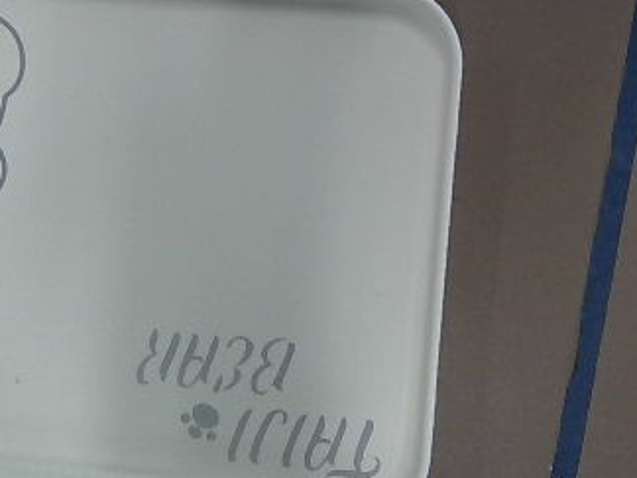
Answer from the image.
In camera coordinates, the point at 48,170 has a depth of 38.3 centimeters.
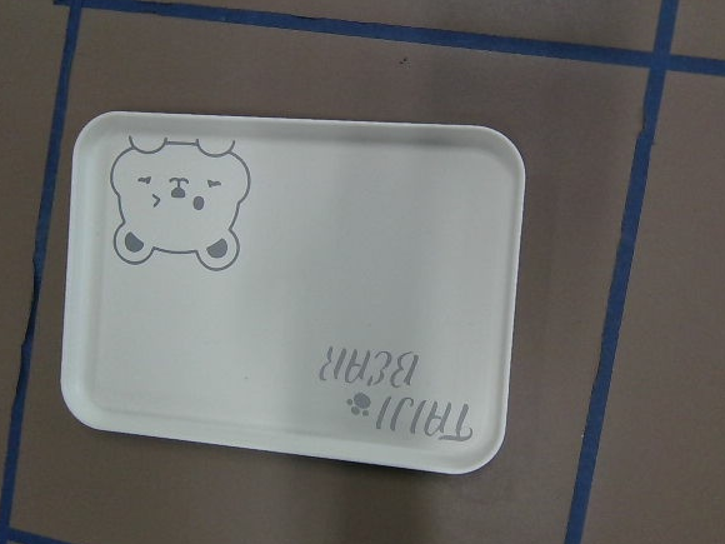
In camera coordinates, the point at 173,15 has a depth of 40.9 centimeters.
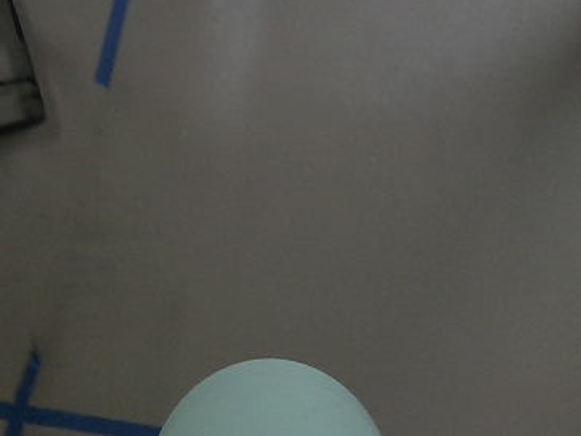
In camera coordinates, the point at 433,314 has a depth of 49.4 centimeters.
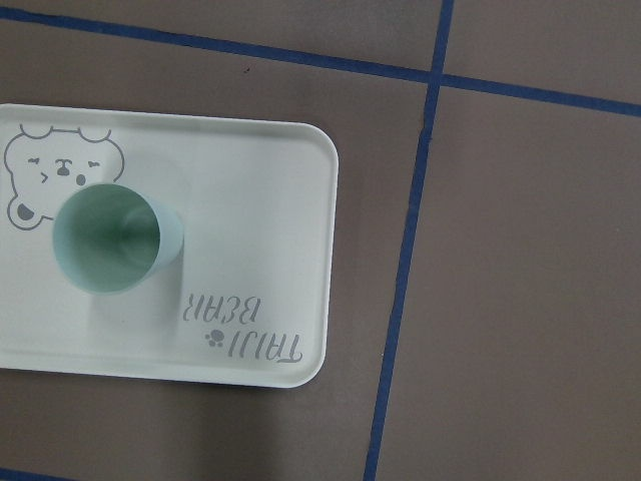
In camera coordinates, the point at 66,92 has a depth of 39.4 centimeters.
